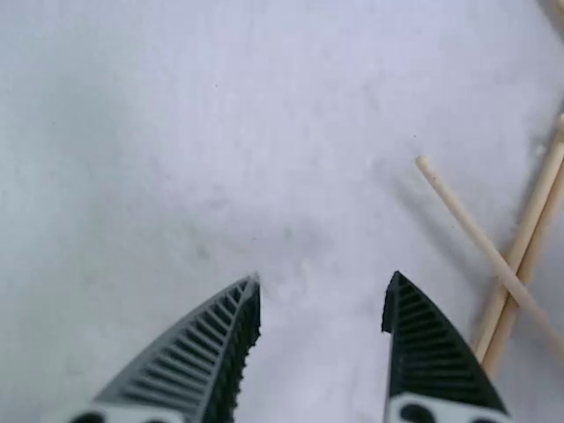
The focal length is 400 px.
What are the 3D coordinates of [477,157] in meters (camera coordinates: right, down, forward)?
(0.078, -0.019, 0.155)

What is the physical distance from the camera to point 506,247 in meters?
0.153

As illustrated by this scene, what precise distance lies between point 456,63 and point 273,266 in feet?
0.351

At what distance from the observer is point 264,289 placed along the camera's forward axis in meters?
0.158

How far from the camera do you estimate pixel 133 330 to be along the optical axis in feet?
0.527

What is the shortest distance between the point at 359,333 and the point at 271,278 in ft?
0.130

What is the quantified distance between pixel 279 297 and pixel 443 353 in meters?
0.073

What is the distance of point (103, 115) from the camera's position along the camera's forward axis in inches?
6.58

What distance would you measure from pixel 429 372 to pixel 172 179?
4.56 inches

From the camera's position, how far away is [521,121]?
154 mm

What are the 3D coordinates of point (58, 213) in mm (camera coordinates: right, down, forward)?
(-88, 3, 166)

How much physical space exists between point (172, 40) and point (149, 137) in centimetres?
4.1

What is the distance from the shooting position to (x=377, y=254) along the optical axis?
155mm

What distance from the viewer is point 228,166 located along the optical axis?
0.162 metres

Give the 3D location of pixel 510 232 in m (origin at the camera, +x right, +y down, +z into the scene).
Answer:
(0.090, 0.010, 0.152)

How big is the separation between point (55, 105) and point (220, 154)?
0.074m

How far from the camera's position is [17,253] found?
0.547ft

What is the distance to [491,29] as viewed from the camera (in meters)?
0.156
